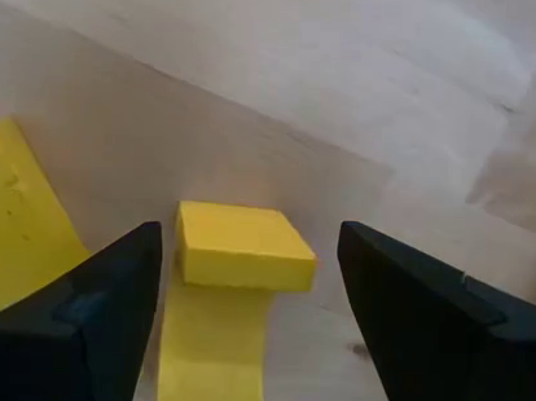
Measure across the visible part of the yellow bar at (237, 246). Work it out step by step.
Real size ≈ 3.0 cm
Edge pixels: (182, 242), (314, 252)
Size in pixels = √((314 − 182)² + (252 − 242)²) = 132 px
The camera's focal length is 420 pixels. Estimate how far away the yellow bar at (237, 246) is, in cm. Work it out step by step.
Depth = focal length × real size / size in pixels = 420 × 3.0 / 132 = 9.5 cm
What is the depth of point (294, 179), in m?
0.117
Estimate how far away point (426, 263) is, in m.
0.079
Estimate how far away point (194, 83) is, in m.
0.108
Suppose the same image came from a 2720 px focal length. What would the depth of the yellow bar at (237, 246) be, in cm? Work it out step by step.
Depth = focal length × real size / size in pixels = 2720 × 3.0 / 132 = 61.8 cm
